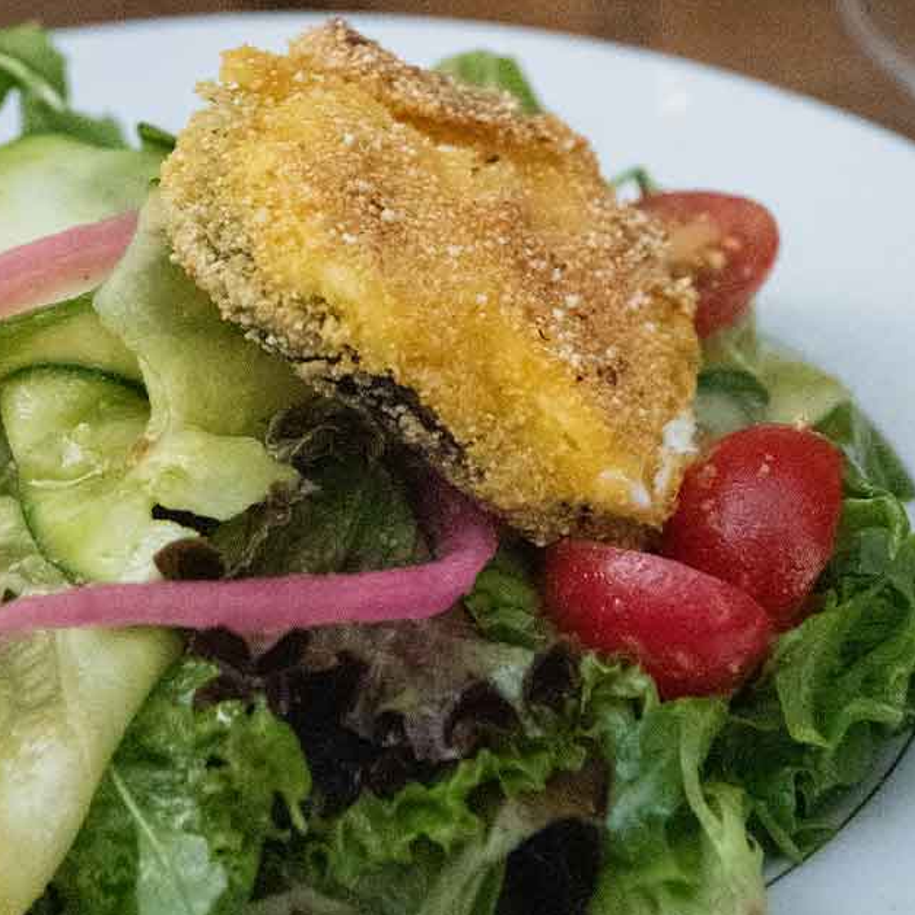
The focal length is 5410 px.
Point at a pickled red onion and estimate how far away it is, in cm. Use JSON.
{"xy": [210, 596], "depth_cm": 52.7}
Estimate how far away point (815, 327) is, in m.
0.606
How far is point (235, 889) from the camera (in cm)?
51.1
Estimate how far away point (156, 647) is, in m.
0.530
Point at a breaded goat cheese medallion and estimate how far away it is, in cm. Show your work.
Location: (441, 278)
Edge pixels: (207, 85), (680, 464)
Apparent size = √((680 - 207)² + (464 - 85)²) = 606 px
Actual size ≈ 6.1 cm
Distance from the camera = focal length · actual size / apparent size = 5410 · 6.1 / 606 = 54.5 cm
